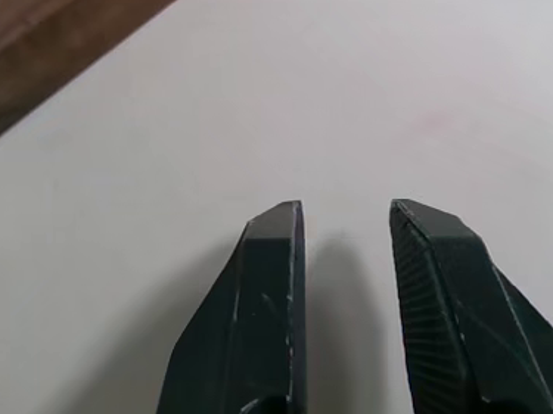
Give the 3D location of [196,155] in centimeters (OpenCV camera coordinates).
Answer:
(-1.8, -1.2, 13.0)

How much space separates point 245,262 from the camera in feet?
0.26

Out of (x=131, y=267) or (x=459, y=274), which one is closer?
(x=459, y=274)

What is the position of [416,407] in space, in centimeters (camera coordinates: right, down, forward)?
(2.0, 2.8, 8.3)

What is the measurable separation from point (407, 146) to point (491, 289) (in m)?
0.07

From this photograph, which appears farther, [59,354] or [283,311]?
[59,354]

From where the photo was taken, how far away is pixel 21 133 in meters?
0.13

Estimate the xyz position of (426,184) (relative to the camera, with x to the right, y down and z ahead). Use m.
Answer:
(0.033, -0.005, 0.126)

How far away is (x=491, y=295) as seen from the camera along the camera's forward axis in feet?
0.23

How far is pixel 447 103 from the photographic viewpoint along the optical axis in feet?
0.46

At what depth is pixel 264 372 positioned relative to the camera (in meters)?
0.06

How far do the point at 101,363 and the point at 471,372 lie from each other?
0.07m

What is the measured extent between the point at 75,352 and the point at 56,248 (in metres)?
0.02

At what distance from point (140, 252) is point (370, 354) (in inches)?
1.89

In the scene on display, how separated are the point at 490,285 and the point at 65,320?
7.5 cm

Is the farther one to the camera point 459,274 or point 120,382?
point 120,382

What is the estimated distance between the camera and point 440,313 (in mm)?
70

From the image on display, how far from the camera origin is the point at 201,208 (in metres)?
0.12

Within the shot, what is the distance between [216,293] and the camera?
75 mm

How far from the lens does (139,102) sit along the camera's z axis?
0.14 m
